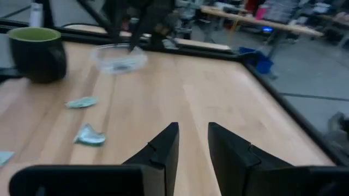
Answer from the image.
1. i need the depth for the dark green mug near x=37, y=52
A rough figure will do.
That's 359 mm.
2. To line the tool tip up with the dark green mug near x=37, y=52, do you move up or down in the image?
Move the hand up.
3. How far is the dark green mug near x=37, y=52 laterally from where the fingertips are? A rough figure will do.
I'd say 289 mm to the left.
